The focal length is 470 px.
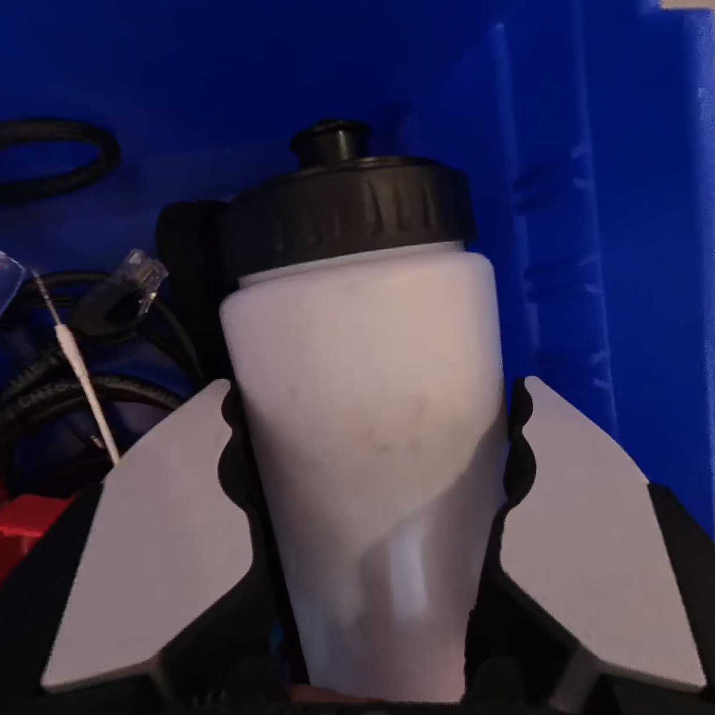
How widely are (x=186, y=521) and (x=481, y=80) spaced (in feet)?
0.431

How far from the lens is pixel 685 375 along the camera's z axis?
93mm

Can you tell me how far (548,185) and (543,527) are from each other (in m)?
0.084

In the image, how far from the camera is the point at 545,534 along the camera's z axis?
7.3cm

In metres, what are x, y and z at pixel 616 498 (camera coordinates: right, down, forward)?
(0.047, 0.026, 0.080)

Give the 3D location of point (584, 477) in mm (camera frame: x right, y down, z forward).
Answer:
(44, 23, 85)

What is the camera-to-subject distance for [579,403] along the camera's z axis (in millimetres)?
120

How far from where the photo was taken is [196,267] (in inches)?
5.93

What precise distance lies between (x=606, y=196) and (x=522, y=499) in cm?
6.9

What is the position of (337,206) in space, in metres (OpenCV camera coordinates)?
(-0.004, -0.028, 0.096)

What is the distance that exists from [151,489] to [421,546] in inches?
2.42

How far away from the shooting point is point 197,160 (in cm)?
16.3

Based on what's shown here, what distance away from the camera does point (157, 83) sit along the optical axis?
12.7 cm

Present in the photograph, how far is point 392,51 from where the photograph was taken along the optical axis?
131mm

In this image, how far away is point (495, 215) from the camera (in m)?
0.139

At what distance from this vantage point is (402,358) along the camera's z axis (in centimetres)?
9.7
